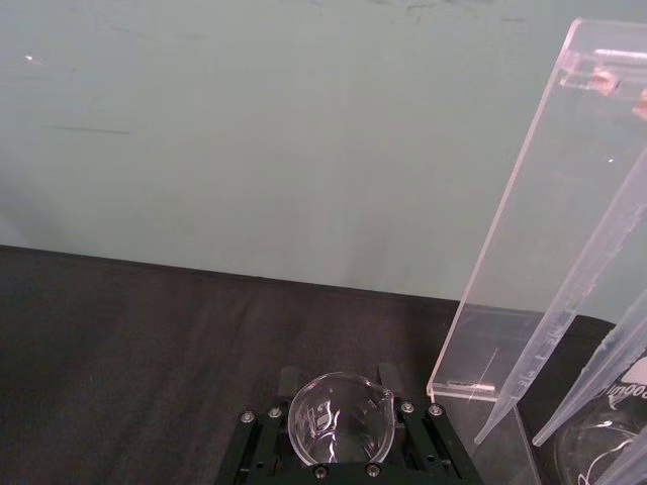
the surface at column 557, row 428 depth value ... 8.0 inches
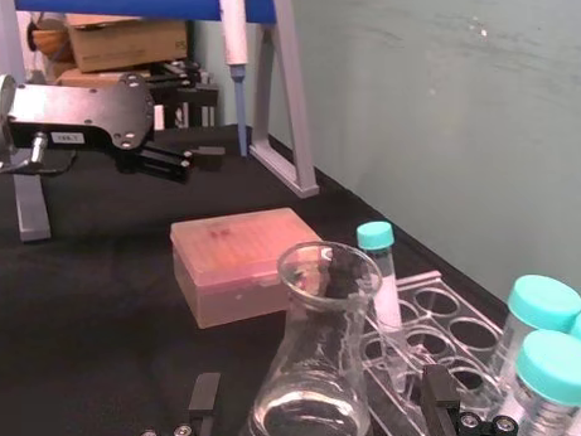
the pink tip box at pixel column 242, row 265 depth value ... 15.5 inches
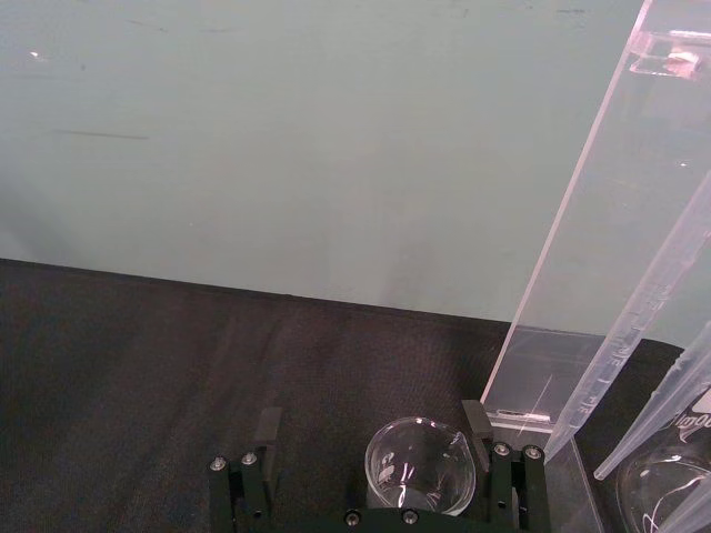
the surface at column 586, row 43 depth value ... 16.2 inches
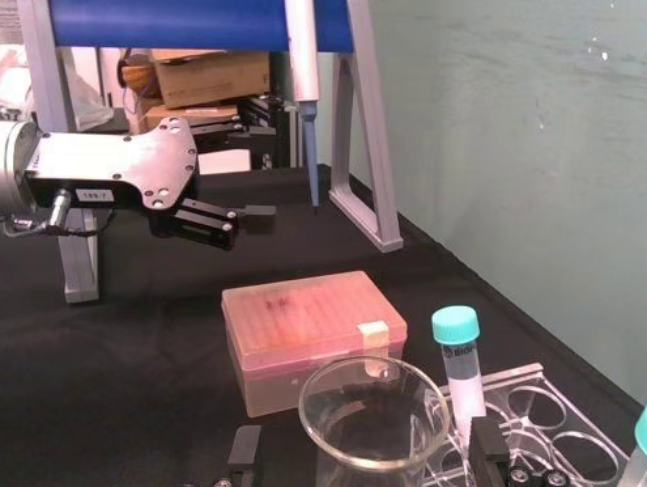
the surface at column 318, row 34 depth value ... 19.6 inches
